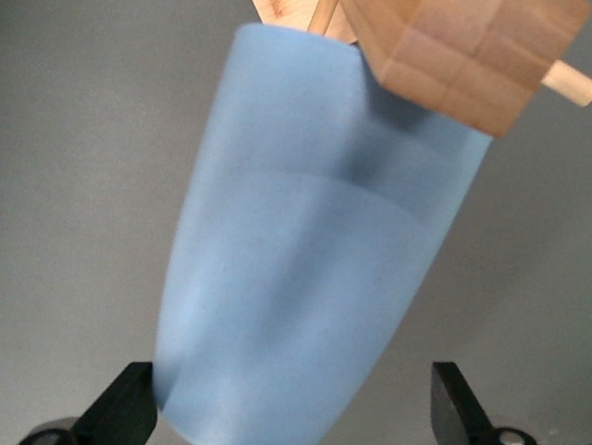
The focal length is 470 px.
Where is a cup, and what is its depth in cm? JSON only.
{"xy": [329, 183], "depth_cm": 10.6}
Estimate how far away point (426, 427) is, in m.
0.72
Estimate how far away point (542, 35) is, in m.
0.08
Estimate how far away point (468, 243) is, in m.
0.52
